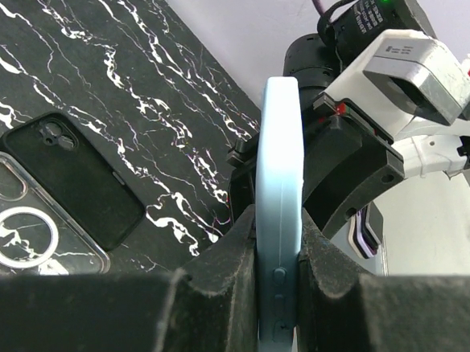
Longest side of the black case — how long? Reply in plain English.

I make the black case about 15.2 centimetres.

what depth is the black case at
Reply in plain English.

Around 36.4 centimetres.

